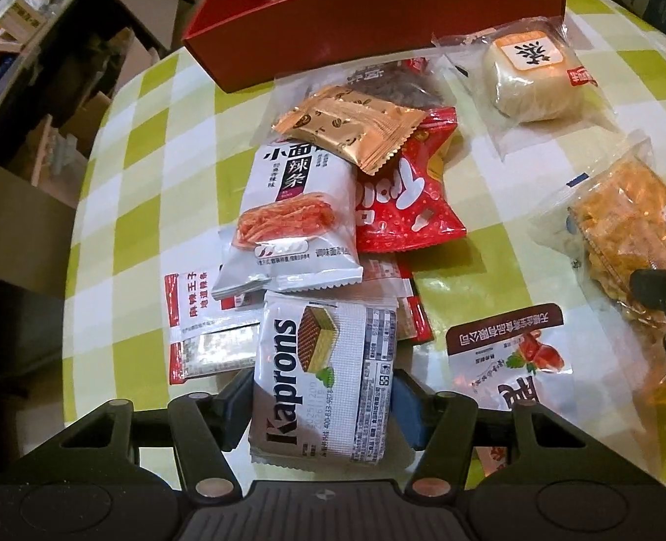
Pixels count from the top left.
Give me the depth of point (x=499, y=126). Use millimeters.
194 millimetres
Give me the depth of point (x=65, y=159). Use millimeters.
374 millimetres
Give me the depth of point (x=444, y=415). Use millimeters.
88 millimetres
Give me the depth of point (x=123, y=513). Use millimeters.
44 millimetres
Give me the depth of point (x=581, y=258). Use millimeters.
155 millimetres
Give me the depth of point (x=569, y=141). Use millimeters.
177 millimetres
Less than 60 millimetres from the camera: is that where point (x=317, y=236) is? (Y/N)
N
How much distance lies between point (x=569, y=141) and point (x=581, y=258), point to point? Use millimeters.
76 millimetres
